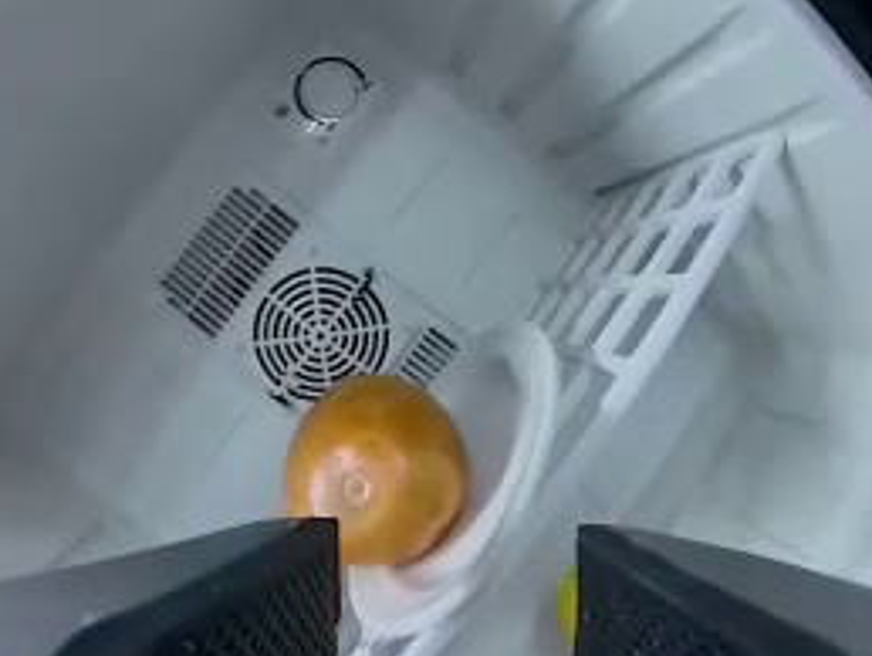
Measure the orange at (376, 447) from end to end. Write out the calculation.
Real size ≈ 6.6 cm
Edges: (376, 377), (376, 566)
Apparent size = 566 - 377 = 189 px
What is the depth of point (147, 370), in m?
0.278
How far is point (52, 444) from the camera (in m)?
0.247
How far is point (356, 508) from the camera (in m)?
0.158
